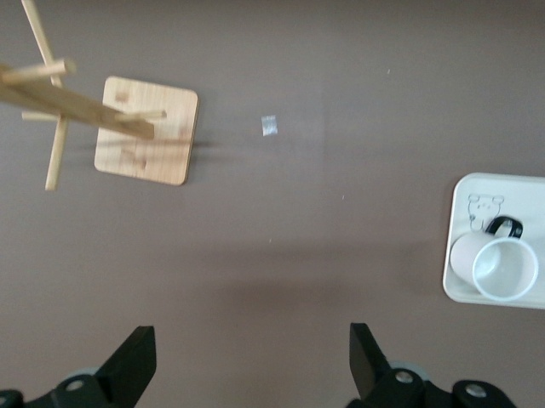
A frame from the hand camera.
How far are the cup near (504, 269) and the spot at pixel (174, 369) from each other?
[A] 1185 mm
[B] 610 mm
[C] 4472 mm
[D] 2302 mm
B
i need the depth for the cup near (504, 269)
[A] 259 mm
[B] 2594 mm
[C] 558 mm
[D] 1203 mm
C
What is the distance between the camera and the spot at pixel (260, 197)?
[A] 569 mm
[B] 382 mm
A
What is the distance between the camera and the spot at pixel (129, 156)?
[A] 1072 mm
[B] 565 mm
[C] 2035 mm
B
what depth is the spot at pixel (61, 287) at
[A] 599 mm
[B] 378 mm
A
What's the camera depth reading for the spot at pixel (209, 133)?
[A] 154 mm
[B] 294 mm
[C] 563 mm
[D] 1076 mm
C
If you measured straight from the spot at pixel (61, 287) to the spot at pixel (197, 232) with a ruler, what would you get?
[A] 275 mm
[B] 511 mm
A
